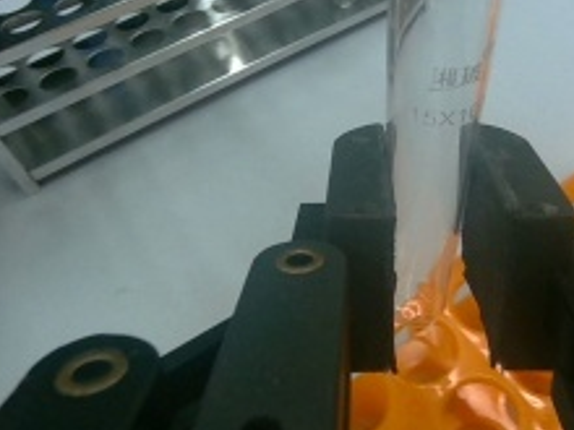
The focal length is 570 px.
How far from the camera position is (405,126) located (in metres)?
0.072

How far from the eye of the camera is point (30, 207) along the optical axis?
0.981ft

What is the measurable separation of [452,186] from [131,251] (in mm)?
206

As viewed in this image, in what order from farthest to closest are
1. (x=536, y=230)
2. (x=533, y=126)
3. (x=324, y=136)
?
(x=324, y=136)
(x=533, y=126)
(x=536, y=230)

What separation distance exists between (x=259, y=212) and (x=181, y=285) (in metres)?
0.046

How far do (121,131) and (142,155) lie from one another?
0.016 metres

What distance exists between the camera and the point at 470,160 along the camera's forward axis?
79 millimetres

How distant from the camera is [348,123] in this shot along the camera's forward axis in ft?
0.942

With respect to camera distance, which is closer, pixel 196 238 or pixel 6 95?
pixel 196 238

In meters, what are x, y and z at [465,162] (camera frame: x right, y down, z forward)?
(0.025, -0.007, 0.077)

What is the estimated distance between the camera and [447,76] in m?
0.064

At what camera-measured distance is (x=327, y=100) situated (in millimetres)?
302

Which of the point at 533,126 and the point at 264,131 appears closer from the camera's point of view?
the point at 533,126

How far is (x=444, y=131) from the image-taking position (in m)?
0.071

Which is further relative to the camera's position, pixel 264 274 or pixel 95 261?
pixel 95 261

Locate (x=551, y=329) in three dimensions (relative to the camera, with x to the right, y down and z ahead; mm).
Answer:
(37, 16, 75)

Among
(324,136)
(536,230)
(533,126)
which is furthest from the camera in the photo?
(324,136)

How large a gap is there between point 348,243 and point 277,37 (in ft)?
0.873

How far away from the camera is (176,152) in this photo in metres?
0.302

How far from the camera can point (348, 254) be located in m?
0.077

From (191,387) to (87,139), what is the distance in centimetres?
25.3

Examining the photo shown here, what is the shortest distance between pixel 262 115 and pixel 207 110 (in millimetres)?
33

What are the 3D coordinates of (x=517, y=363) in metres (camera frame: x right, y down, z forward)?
(0.034, 0.022, 0.080)
